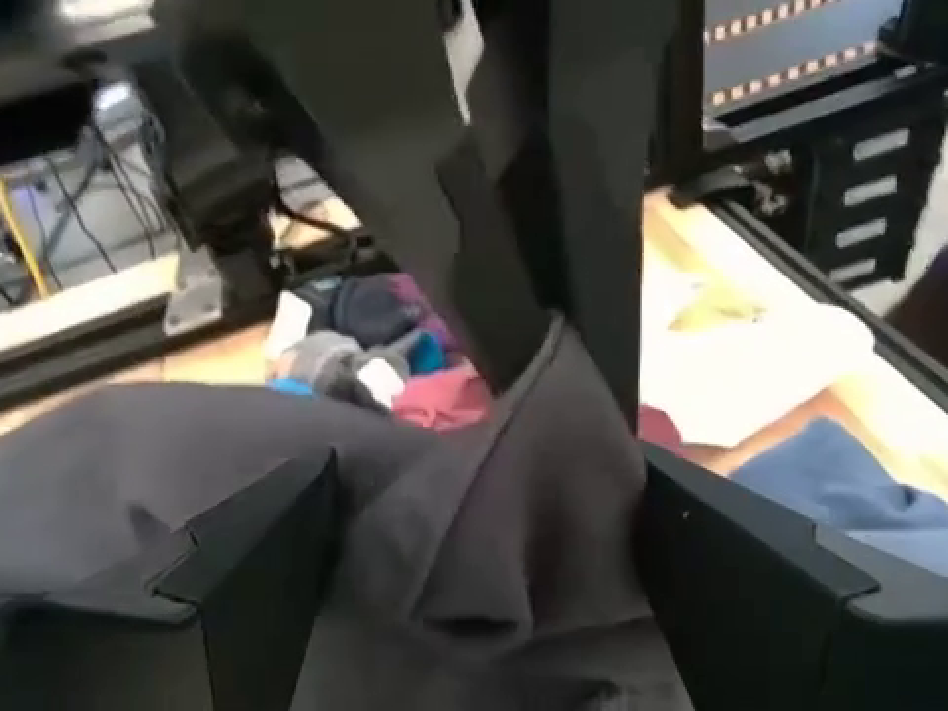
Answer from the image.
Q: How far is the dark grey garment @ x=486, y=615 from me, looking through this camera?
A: Around 9.4 centimeters
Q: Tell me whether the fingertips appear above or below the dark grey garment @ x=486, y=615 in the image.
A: Above
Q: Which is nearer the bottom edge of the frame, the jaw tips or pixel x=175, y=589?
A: Pixel x=175, y=589
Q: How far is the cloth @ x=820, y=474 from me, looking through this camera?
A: Around 30.3 centimeters
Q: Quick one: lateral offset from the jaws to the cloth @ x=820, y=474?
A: 17.7 centimeters right
